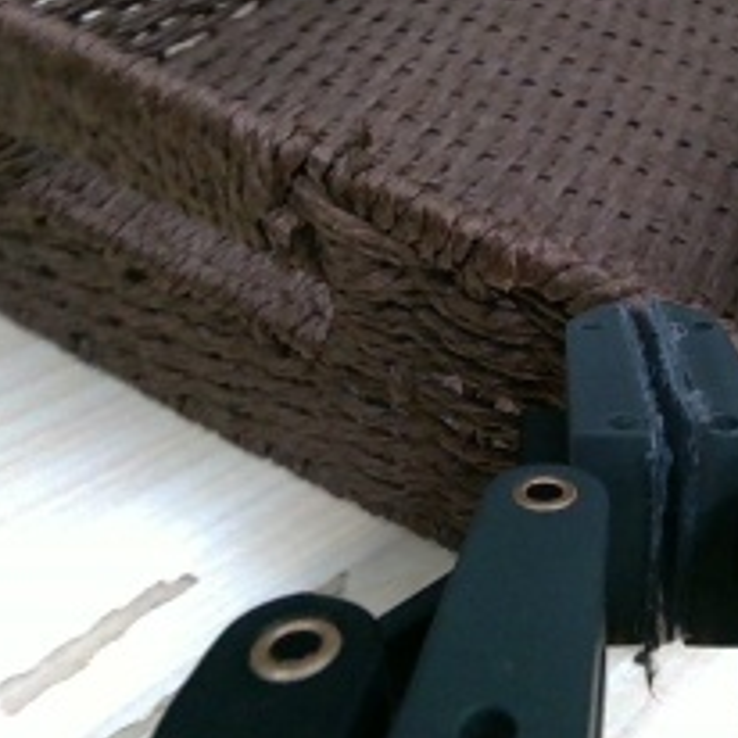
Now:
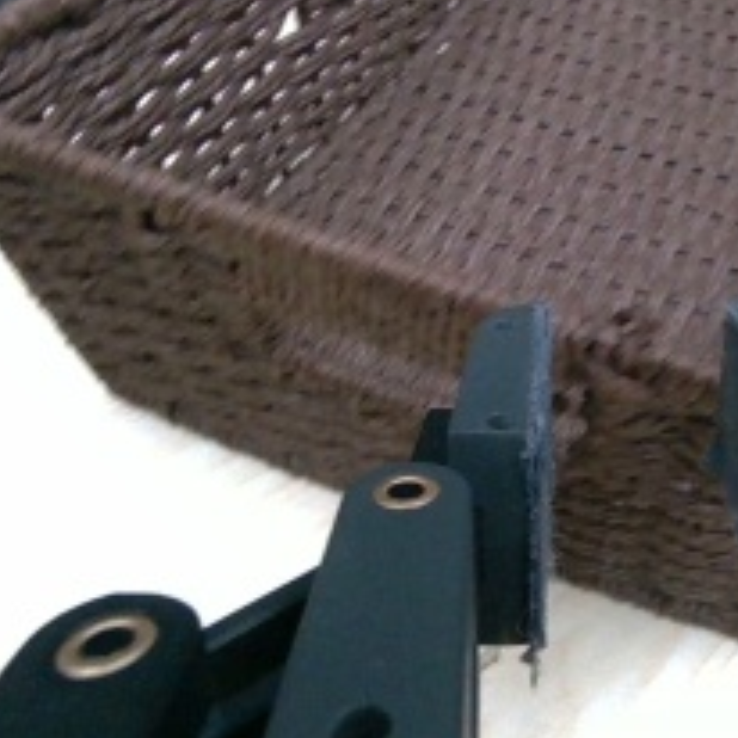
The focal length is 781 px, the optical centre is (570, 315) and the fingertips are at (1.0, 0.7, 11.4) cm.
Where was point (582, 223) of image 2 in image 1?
[469, 149]
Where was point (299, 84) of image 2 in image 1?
out of view
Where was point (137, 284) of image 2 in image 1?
out of view
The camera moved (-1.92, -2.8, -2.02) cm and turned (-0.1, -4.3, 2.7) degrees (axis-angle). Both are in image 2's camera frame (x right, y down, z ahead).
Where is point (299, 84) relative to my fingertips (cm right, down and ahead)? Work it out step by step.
Same point in image 1: out of view, so can't triangulate
Depth by eye ≈ 30.0 cm
Right of the camera ≈ -10.5 cm
Down from the camera ≈ -9.0 cm
Offset = (right, down, depth) - fingertips = (-10.5, -9.0, 30.0) - (1.0, 0.7, 11.4) = (-11.5, -9.7, 18.6) cm
Is that point where the fingertips would close? no
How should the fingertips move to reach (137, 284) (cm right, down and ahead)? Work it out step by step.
Same point in image 1: out of view, so can't triangulate
Depth by eye ≈ 19.0 cm
Right of the camera = (x - centre x) * depth / focal length = (137 - 570) * 19.0 / 781 = -10.5 cm
Down from the camera = (y - centre y) * depth / focal length = (284 - 315) * 19.0 / 781 = -0.8 cm
Offset = (right, down, depth) - fingertips = (-10.5, -0.8, 19.0) - (1.0, 0.7, 11.4) = (-11.5, -1.5, 7.6) cm
Is that point where the fingertips would close? no
